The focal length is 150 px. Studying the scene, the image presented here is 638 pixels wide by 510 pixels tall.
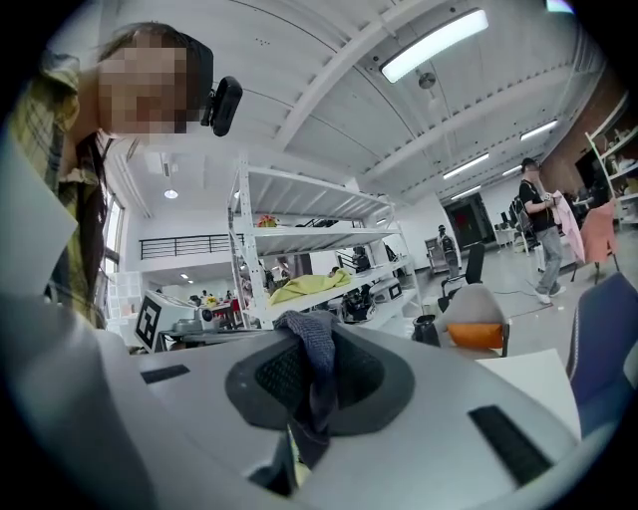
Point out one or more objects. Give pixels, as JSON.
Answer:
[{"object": "fabric", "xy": [313, 349]}]

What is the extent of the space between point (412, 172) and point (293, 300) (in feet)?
12.975

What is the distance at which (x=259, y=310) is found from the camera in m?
0.632

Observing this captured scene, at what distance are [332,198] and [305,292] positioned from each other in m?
0.987

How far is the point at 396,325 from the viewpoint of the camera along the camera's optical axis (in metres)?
1.827

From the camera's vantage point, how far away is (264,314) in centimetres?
63.8

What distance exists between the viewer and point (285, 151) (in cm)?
170.0

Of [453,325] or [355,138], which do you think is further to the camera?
[355,138]

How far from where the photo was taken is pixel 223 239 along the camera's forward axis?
6103mm

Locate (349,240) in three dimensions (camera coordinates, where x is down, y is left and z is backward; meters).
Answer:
(-0.114, -0.294, -1.709)

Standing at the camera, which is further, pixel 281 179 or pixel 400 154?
pixel 400 154

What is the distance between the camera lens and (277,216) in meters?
1.589

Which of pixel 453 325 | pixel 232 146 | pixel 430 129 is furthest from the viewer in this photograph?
pixel 430 129

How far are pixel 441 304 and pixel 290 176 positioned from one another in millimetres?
2026

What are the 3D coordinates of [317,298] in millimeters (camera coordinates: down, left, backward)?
(278, 37, -846)

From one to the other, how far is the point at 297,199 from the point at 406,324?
204.7 cm

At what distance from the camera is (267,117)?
132.7 cm

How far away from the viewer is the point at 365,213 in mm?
2234
